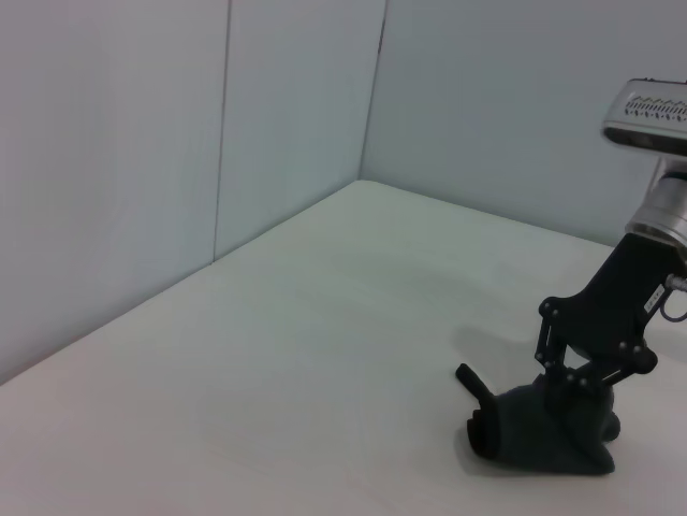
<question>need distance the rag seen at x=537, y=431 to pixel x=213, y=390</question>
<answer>approx. 23.8 centimetres</answer>
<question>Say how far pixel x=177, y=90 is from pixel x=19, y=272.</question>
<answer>approx. 19.4 centimetres</answer>
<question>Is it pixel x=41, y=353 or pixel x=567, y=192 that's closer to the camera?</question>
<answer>pixel x=41, y=353</answer>
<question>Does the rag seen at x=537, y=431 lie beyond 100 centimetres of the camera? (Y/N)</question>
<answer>N</answer>
